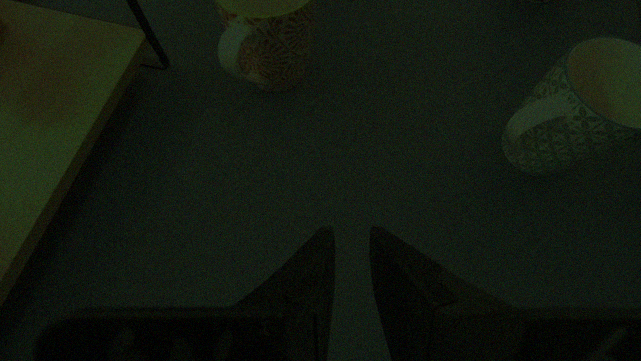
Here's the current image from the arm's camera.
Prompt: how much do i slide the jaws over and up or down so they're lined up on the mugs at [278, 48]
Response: 4.9 cm left, then 7.0 cm up

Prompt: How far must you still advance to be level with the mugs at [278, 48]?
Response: 20.4 cm

